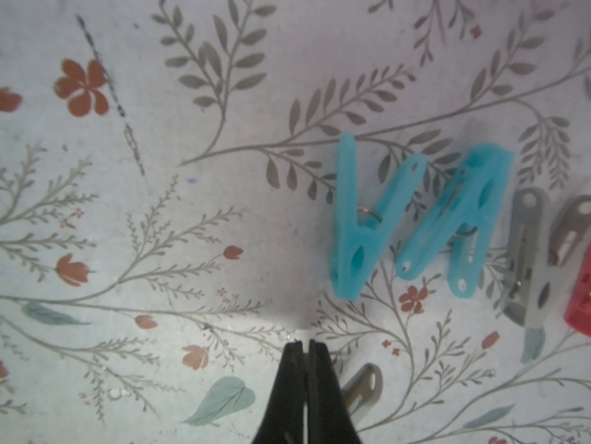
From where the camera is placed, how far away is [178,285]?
10.1 centimetres

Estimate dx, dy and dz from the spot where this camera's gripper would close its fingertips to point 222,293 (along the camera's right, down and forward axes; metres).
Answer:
(-0.034, -0.022, 0.007)

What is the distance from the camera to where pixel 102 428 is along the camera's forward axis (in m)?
0.115

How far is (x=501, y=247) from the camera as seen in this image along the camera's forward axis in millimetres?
107

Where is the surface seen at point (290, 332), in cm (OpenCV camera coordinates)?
(-0.2, 4.5, 11.0)

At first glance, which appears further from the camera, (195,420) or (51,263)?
(195,420)

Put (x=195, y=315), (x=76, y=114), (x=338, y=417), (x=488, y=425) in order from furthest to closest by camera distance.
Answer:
1. (x=488, y=425)
2. (x=195, y=315)
3. (x=76, y=114)
4. (x=338, y=417)

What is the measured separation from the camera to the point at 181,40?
0.080 meters

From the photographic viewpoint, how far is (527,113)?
0.093 m

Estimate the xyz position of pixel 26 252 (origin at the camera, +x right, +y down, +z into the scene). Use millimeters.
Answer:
(-97, 10, 93)

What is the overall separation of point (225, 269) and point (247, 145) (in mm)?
46

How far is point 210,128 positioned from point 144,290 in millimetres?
64

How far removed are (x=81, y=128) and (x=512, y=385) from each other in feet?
0.721

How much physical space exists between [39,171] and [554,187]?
0.199 metres

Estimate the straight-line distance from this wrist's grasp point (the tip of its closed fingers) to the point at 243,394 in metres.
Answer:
0.042

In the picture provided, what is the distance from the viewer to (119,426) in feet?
0.377

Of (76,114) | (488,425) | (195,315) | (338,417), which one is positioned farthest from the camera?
(488,425)

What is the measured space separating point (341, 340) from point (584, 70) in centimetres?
14.1

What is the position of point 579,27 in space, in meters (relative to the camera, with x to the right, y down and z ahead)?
(0.106, -0.068, 0.087)

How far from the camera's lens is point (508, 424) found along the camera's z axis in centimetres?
13.4

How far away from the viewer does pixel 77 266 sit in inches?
3.77

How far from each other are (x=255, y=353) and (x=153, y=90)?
0.336 feet

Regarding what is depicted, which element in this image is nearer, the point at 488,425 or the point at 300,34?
the point at 300,34

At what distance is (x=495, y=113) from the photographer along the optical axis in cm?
9.2

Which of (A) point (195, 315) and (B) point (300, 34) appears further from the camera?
(A) point (195, 315)

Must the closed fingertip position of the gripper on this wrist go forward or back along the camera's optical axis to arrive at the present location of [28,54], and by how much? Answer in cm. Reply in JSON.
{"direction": "back", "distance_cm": 1.7}

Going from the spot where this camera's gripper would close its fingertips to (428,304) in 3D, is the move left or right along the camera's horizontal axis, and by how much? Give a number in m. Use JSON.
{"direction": "right", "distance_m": 0.056}
